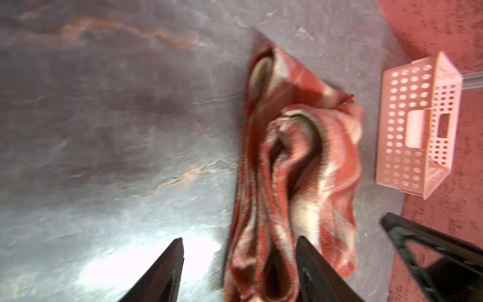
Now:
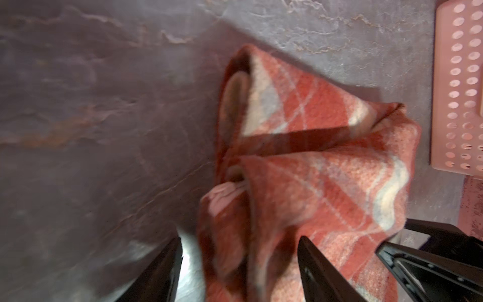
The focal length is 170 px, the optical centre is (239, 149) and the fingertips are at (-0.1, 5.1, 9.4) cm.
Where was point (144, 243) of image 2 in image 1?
[199, 124]
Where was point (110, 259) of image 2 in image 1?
[181, 121]
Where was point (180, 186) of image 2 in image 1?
[224, 101]
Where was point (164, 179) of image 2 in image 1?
[217, 92]
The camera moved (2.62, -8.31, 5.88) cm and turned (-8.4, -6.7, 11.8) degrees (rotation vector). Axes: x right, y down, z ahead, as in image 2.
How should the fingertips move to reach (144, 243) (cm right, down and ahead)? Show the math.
In image 1: (199, 124)
Lens distortion: small
With the camera's turn undone = (199, 124) rotated by (8.4, 6.7, -11.8) degrees = (212, 106)
Parallax in y = 106 − 243 = -137 px
Pixels from centre = 106 − 149 = -43 px
Depth = (focal length × move down − pixels from centre × move ahead) / parallax = (170 × (-8.31) − (-43) × 5.88) / (-137) = (-1412.7 − (-252.84)) / (-137) = -1159.86 / (-137) = 8.5 cm
Right of the camera ≈ -4.7 cm
Down from the camera ≈ 4.4 cm
Offset = (right, down, depth) − fingertips = (-4.7, 4.4, 8.5) − (-0.1, 5.1, 9.4) = (-4.6, -0.7, -0.9) cm
Would closing now pinch that exact spot? maybe
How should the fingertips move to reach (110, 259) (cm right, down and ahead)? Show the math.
In image 1: (181, 121)
Lens distortion: small
With the camera's turn undone = (181, 121) rotated by (8.4, 6.7, -11.8) degrees = (194, 107)
Parallax in y = 107 − 259 = -152 px
Pixels from centre = 107 − 149 = -42 px
Depth = (focal length × move down − pixels from centre × move ahead) / parallax = (170 × (-8.31) − (-42) × 5.88) / (-152) = (-1412.7 − (-246.96)) / (-152) = -1165.74 / (-152) = 7.7 cm
Right of the camera ≈ -5.9 cm
Down from the camera ≈ 4.6 cm
Offset = (right, down, depth) − fingertips = (-5.9, 4.6, 7.7) − (-0.1, 5.1, 9.4) = (-5.8, -0.5, -1.7) cm
Would closing now pinch that exact spot? no
